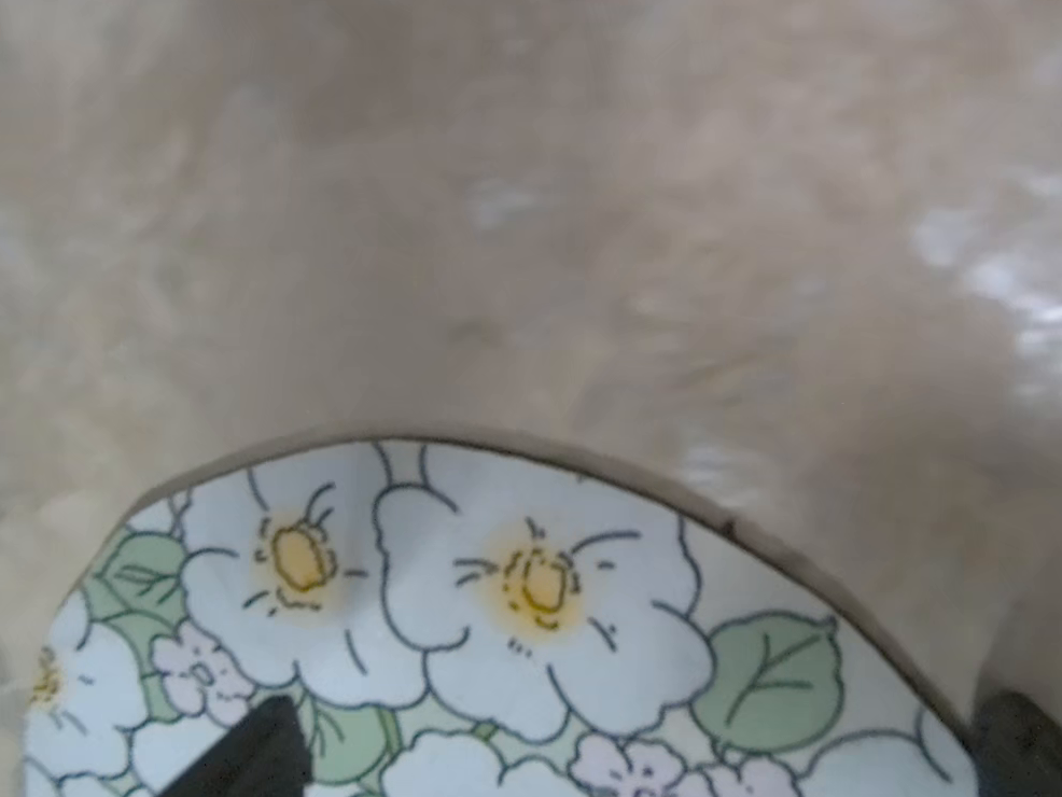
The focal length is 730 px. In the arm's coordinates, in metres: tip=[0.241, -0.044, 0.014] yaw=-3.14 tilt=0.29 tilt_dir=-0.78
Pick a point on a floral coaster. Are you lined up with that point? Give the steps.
Floral coaster: at (643, 783)
Spot straight below the gripper: (656, 708)
Offset right in the picture ≈ -0.002 m
Offset up in the picture ≈ -0.012 m
Picture right, in the arm's axes = (cos(yaw), sin(yaw)) = (cos(-3.14), sin(-3.14)) = (-1.000, -0.002)
Picture up, in the arm's axes = (-sin(yaw), cos(yaw)) = (0.002, -1.000)
Move = offset right * picture right + offset up * picture up = -0.002 * (-1.000, -0.002) + (-0.012) * (0.002, -1.000) = (0.002, 0.012) m
Target = tip + move = (0.241, -0.044) + (0.002, 0.012) = (0.243, -0.032) m
Length of the move = sqrt(0.002^2 + 0.012^2) = 0.012 m
Lined up (within 0.02 m)? 0.012 < 0.02, so yes
